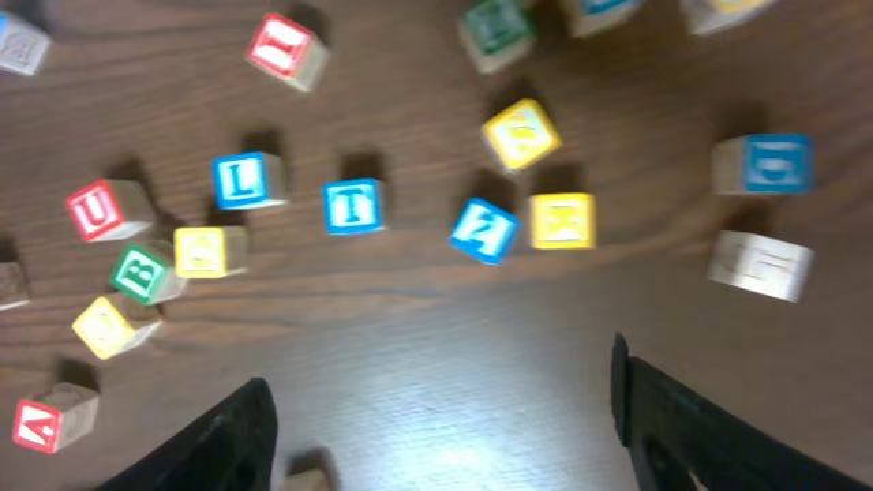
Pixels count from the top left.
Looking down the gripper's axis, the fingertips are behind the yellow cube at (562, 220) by 15.9 centimeters.
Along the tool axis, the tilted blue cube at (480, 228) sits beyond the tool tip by 16.1 centimeters.
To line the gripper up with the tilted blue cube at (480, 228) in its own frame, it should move 2.6 centimeters right and 2.5 centimeters down.
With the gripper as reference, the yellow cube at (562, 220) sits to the right.
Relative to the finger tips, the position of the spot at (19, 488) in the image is lower.
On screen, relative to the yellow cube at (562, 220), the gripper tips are lower.
